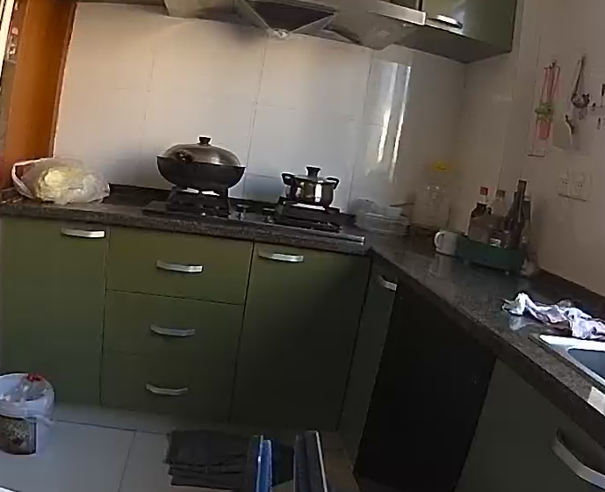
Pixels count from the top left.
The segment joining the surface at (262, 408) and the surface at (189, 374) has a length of 0.30 m.
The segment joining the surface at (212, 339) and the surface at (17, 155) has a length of 1.00 m.
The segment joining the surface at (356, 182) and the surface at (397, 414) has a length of 1.20 m.
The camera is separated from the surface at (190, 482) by 1.59 m.
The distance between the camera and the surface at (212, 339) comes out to 1.80 m.
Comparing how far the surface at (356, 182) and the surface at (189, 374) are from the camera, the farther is the surface at (356, 182).
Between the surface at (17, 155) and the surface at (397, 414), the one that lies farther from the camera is the surface at (17, 155).
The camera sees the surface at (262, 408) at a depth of 1.89 m.
